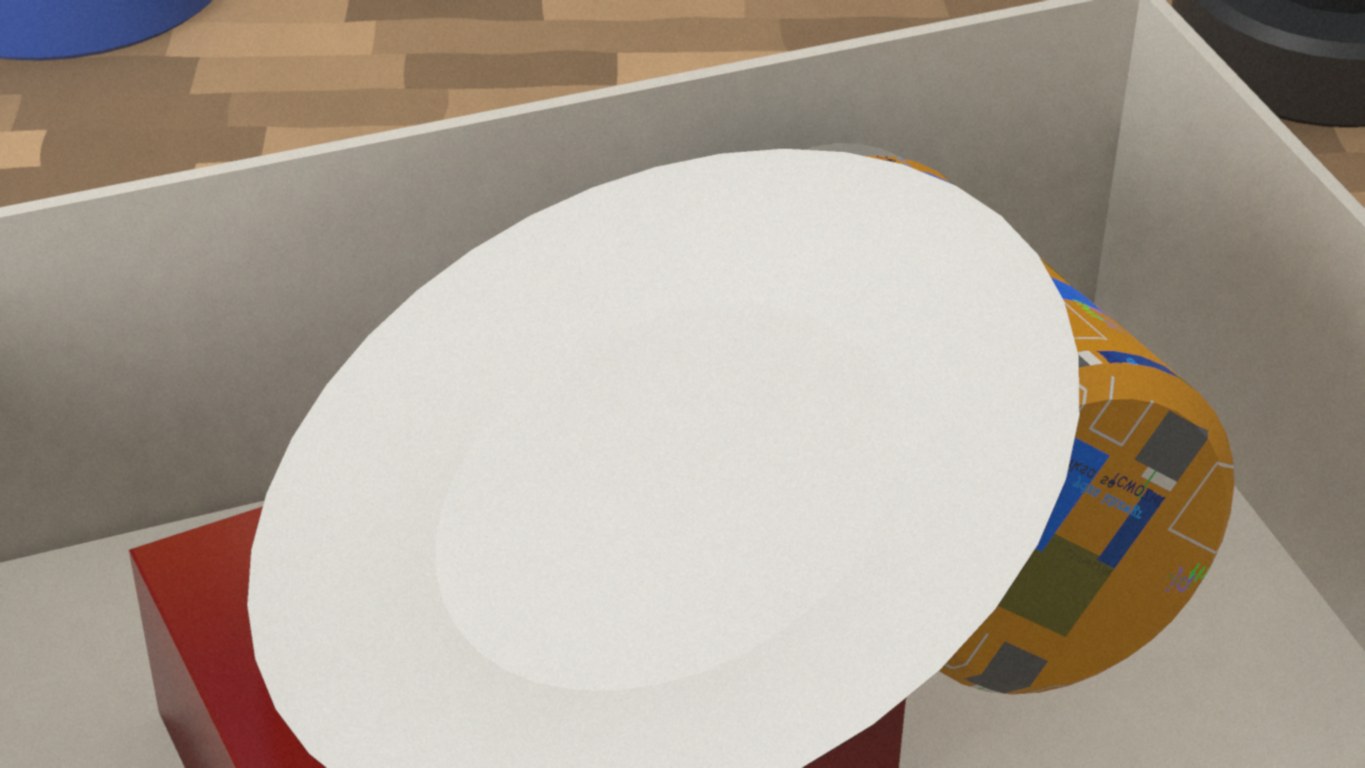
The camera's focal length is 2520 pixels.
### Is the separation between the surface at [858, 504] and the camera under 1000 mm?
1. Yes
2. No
1

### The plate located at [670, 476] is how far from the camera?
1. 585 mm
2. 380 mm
1

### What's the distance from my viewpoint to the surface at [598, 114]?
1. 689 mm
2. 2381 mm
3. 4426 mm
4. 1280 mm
1

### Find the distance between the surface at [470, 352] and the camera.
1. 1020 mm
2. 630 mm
2

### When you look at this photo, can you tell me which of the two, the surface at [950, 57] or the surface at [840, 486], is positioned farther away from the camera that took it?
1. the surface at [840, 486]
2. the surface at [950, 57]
2

